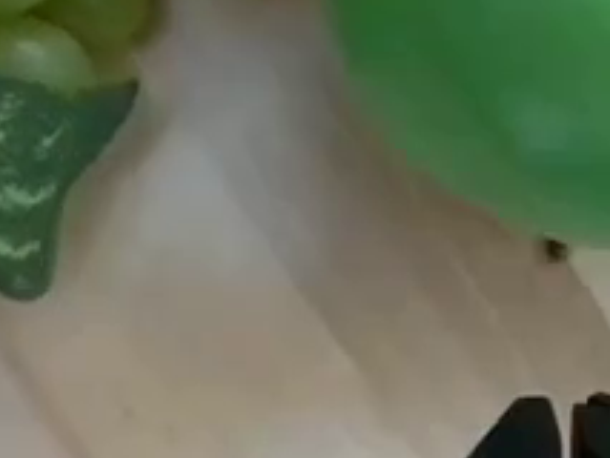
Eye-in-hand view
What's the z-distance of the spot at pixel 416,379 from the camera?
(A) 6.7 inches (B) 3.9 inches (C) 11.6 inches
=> A
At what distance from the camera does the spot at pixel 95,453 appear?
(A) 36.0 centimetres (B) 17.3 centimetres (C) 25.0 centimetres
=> B
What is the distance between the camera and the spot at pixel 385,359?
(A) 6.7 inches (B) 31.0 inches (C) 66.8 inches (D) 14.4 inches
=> A
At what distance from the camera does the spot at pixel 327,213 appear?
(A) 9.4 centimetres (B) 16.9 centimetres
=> B
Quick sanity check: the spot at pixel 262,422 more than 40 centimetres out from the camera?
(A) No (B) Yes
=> A
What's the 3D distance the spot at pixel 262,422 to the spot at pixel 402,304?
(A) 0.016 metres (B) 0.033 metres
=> B
